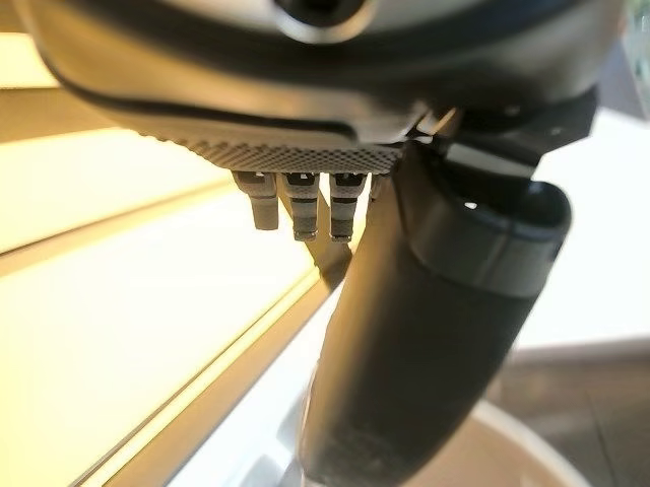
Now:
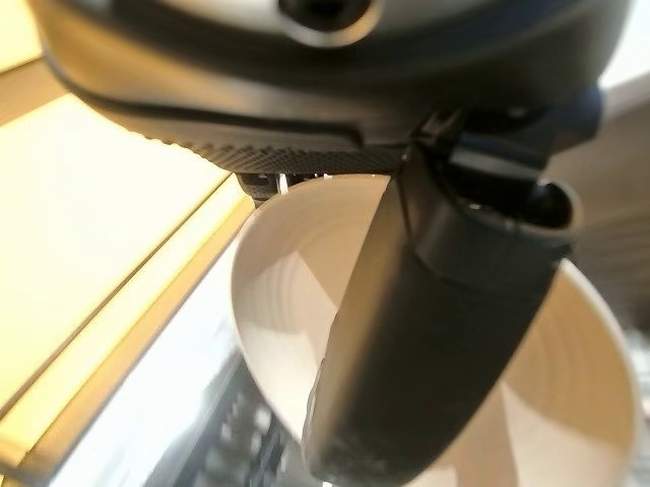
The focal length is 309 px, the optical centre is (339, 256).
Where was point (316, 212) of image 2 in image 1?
hidden
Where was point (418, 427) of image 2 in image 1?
on the gripper
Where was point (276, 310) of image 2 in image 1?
hidden
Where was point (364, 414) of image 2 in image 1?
on the gripper
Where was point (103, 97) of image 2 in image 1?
on the gripper
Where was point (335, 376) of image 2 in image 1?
on the gripper
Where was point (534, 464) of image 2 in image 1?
out of view
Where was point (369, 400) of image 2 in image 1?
on the gripper
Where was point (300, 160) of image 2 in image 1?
on the gripper
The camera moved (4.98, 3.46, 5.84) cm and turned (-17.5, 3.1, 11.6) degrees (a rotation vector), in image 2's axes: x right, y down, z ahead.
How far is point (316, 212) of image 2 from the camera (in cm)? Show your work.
In image 1: hidden, so can't triangulate
Estimated depth ≈ 14.5 cm
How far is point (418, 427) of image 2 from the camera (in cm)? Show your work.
In image 1: it moves with the camera, so can't triangulate
Estimated depth ≈ 6.8 cm
